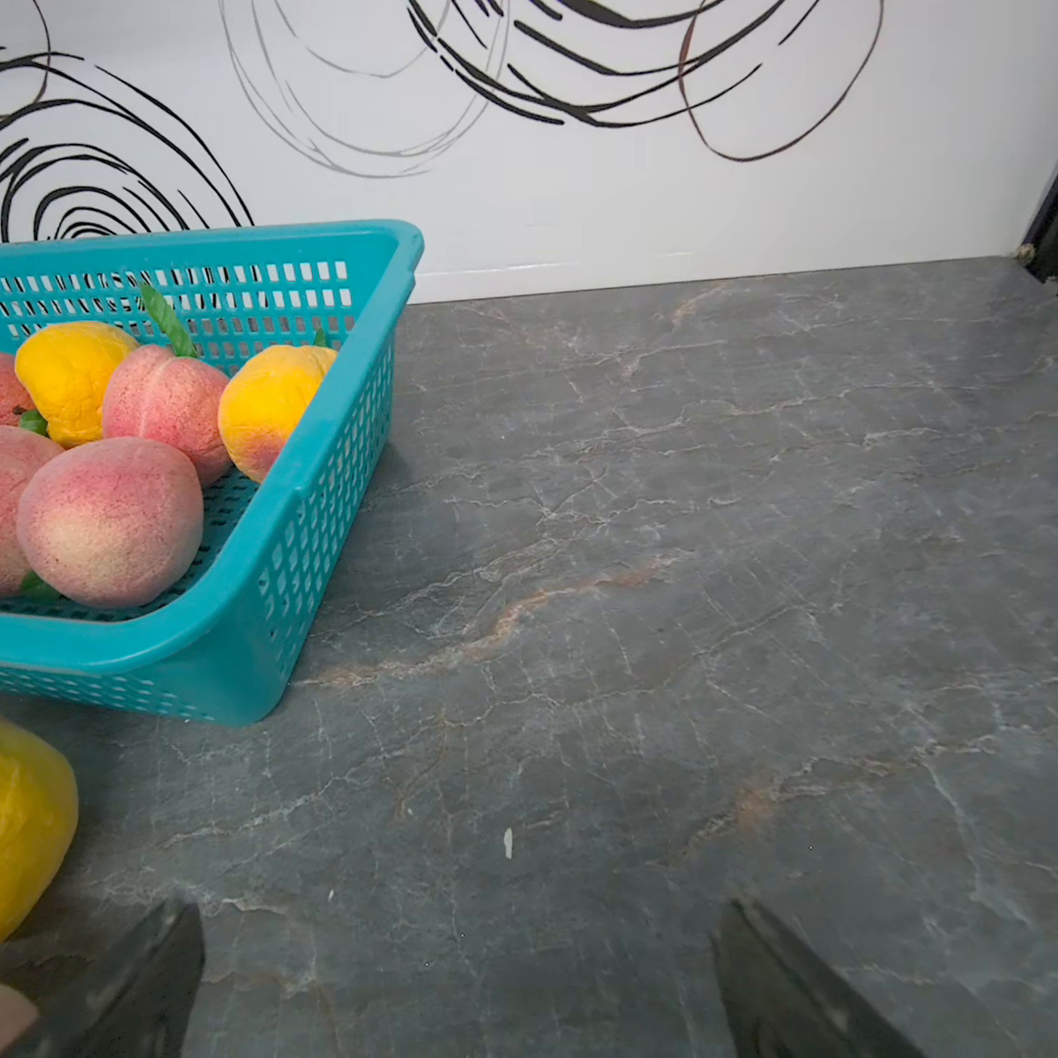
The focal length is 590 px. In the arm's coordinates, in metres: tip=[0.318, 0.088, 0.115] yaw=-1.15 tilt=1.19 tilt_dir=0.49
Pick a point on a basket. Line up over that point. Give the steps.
Basket: at (144, 653)
Spot straight below the gripper: (536, 972)
Error right in the image ≈ -0.088 m
Error up in the image ≈ 0.050 m
Image right, in the arm's axes = (cos(yaw), sin(yaw)) = (cos(-1.15), sin(-1.15)) = (0.408, -0.913)
Image up, in the arm's axes = (-sin(yaw), cos(yaw)) = (0.913, 0.408)
Move = error right × image right + error up × image up = -0.088 × (0.408, -0.913) + 0.050 × (0.913, 0.408) = (0.010, 0.101) m
Target = tip + move = (0.318, 0.088) + (0.010, 0.101) = (0.328, 0.189) m
Length of the move = √(0.010² + 0.101²) = 0.101 m
Lined up already (within 0.02 m)? 0.101 ≥ 0.02, so no
